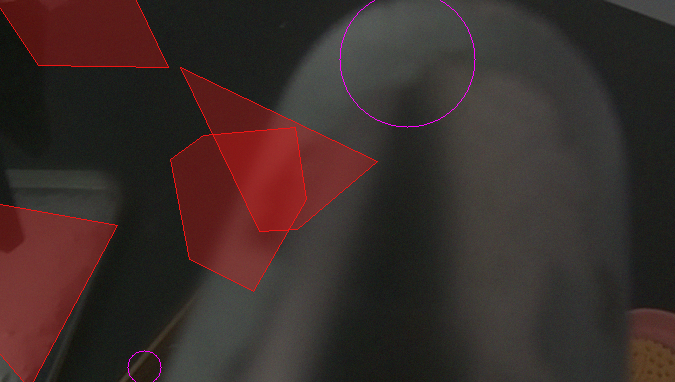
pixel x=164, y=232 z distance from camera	0.429m.
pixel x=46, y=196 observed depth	0.456m.
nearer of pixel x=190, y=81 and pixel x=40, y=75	Pixel x=40, y=75.
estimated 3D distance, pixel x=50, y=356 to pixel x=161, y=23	0.322m.
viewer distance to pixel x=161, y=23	0.588m.
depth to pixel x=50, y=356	0.375m.
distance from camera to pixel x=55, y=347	0.379m.
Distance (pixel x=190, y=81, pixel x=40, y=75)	0.200m.
